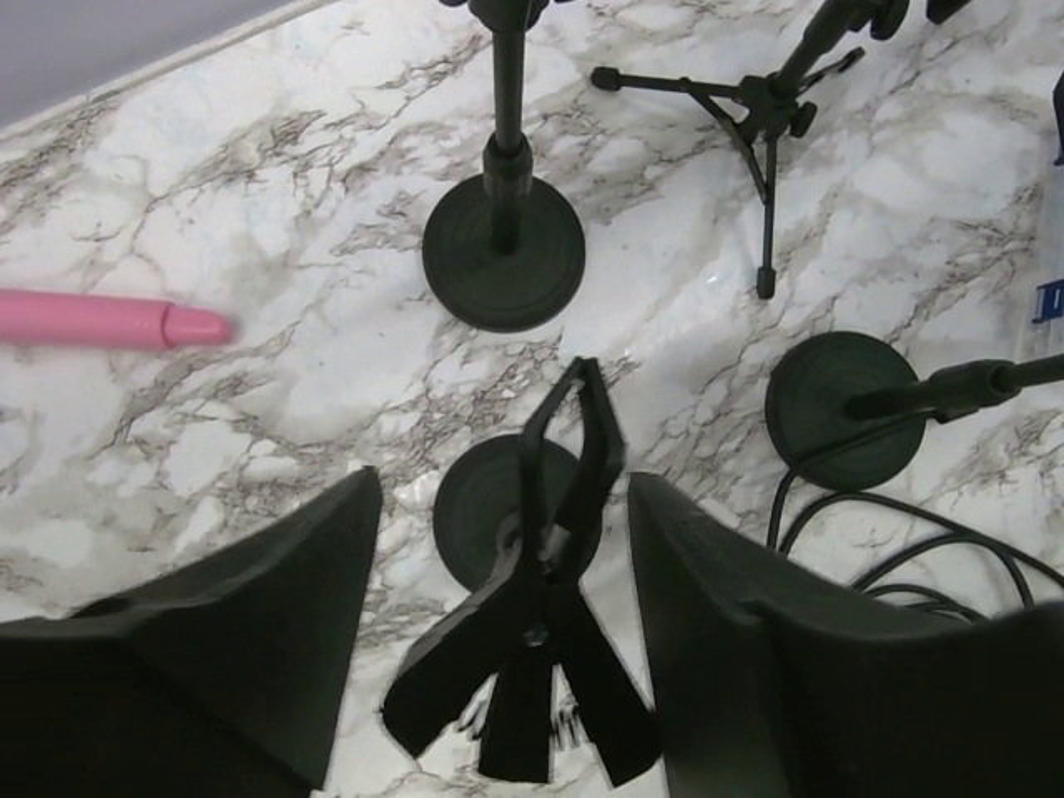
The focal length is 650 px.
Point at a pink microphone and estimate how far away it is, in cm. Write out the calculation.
Location: (35, 316)
Opposite edges: (114, 346), (117, 298)
Size in the image = sqrt((117 - 114)^2 + (346 - 298)^2) = 48 px
Physical size: about 3.0 cm
Distance from the camera = focal length * physical size / size in the image = 650 * 3.0 / 48 = 40.6 cm
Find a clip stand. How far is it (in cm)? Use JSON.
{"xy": [840, 389], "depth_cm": 43.4}
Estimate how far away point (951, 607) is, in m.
0.43
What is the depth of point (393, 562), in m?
0.10
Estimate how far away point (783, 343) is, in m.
0.45
